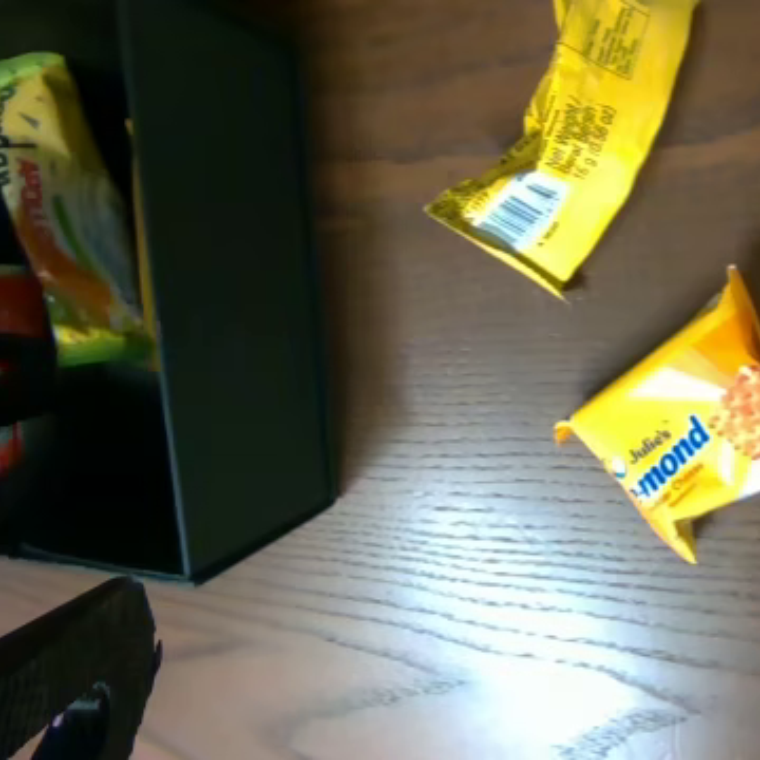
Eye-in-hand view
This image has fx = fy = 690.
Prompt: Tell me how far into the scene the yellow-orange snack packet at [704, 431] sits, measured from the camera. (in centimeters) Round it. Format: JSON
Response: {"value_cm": 20}

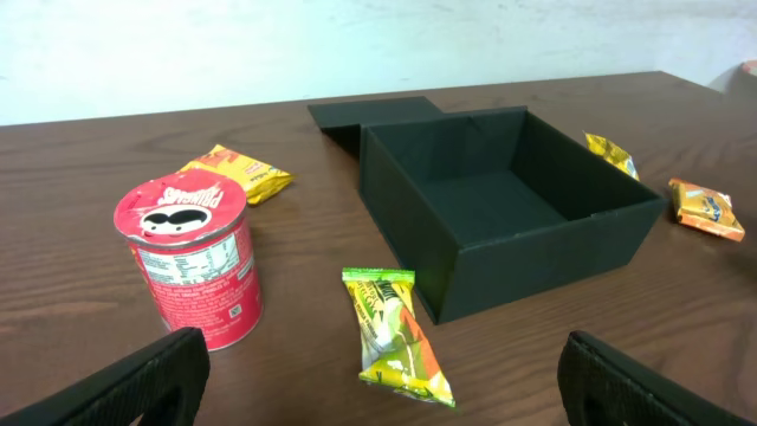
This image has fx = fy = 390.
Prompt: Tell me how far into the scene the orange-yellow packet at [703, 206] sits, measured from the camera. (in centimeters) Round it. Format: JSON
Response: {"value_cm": 40}

